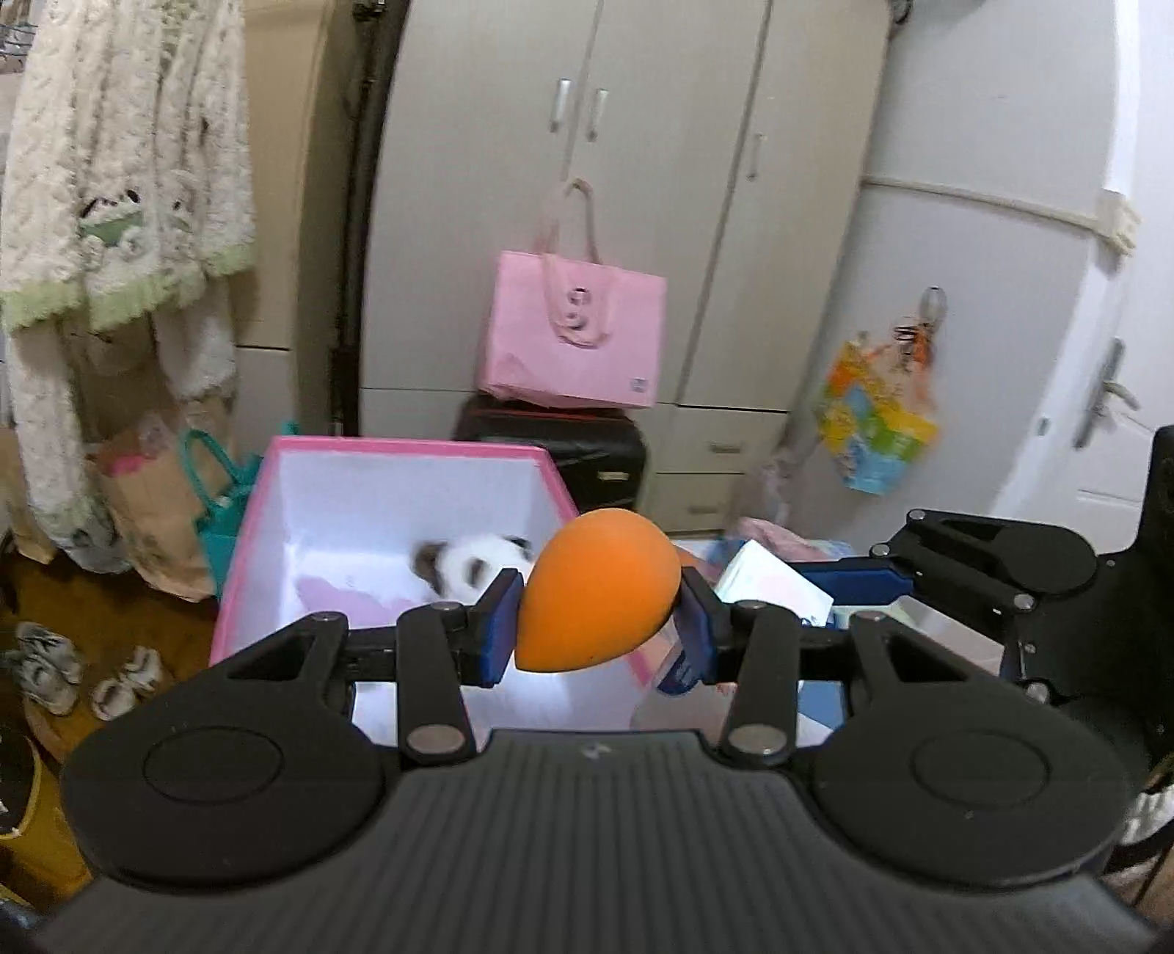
Input: Using the camera axes x right, y down, z forward, what are the x, y, z coordinates of the orange egg-shaped sponge in cm?
Output: (0.3, 3.2, 13.0)
